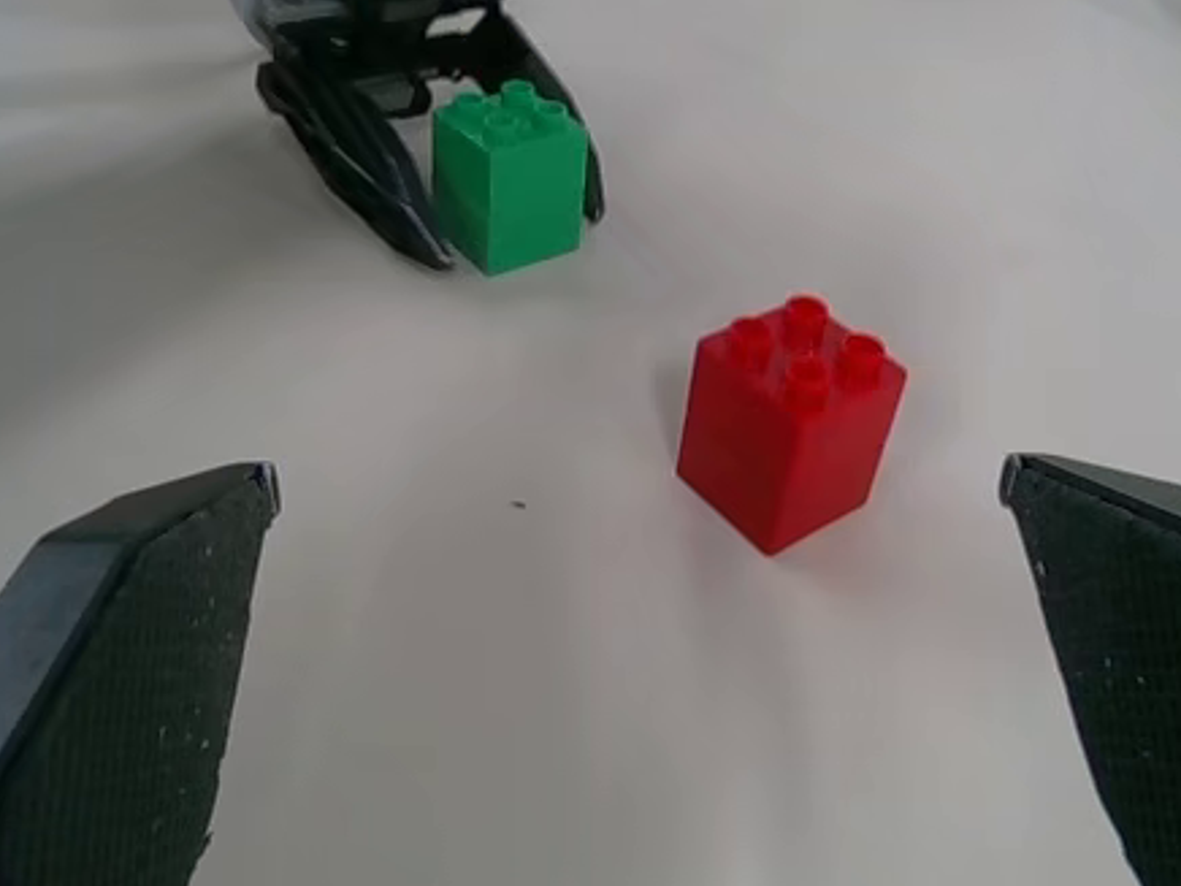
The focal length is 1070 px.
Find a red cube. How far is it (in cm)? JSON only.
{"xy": [795, 396], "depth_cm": 20.9}
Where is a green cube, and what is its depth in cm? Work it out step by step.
Pixel: (507, 153)
Endpoints: (510, 82), (510, 269)
Apparent size = 269 − 82 = 187 px
Actual size ≈ 5.1 cm
Distance = focal length × actual size ÷ apparent size = 1070 × 5.1 ÷ 187 = 29.2 cm
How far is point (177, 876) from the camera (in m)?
0.076
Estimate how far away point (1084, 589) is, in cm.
9.0
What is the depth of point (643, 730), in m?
0.194
